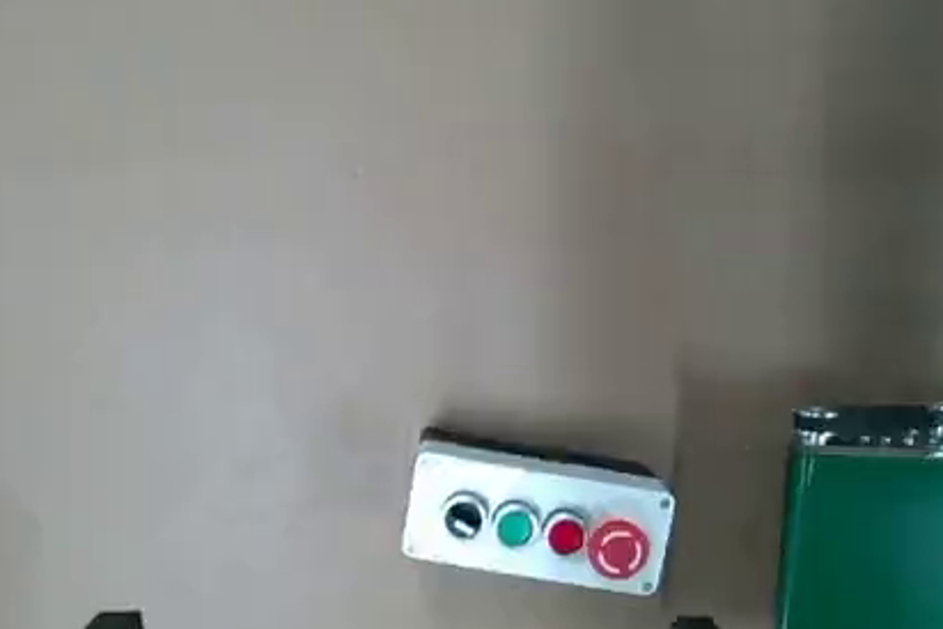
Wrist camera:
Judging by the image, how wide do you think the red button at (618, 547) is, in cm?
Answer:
It measures about 4cm.
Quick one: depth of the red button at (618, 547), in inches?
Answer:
Roughly 22in.
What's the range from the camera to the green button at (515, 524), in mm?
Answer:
It's 566mm away.
